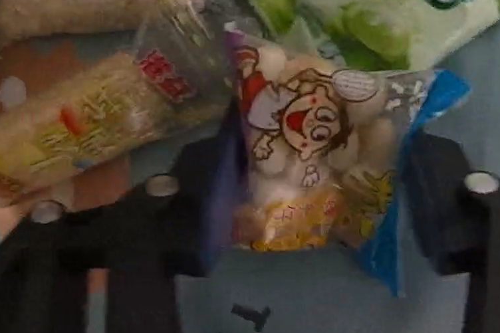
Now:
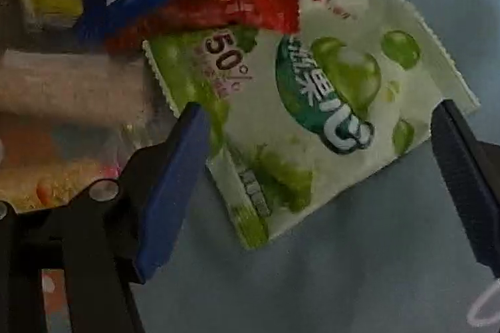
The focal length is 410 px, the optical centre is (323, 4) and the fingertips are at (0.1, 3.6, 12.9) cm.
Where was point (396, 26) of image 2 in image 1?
out of view
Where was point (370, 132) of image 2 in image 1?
out of view
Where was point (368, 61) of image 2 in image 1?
out of view
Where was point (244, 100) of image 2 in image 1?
out of view
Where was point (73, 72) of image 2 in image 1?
out of view
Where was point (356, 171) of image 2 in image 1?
[459, 32]
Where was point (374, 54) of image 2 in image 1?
out of view
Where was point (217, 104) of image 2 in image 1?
out of view
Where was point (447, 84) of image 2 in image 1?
out of view
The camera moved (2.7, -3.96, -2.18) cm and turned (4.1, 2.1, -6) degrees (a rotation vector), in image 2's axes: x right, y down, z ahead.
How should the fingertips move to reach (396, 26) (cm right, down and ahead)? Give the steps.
In image 1: out of view, so can't triangulate
Depth by eye ~ 15.0 cm
Right of the camera = (x - centre x) * depth / focal length = (396 - 323) * 15.0 / 410 = 2.7 cm
Down from the camera = (y - centre y) * depth / focal length = (26 - 4) * 15.0 / 410 = 0.8 cm
From the fingertips = (right, down, depth) - fingertips = (2.7, 0.8, 15.0) - (0.1, 3.6, 12.9) = (2.6, -2.8, 2.1) cm
Between the fingers? no
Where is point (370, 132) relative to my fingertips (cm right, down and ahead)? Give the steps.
In image 1: out of view, so can't triangulate
Depth by eye ~ 13.8 cm
Right of the camera ~ 1.6 cm
Down from the camera ~ 4.5 cm
From the fingertips = (right, down, depth) - fingertips = (1.6, 4.5, 13.8) - (0.1, 3.6, 12.9) = (1.5, 0.9, 0.9) cm
Between the fingers? maybe
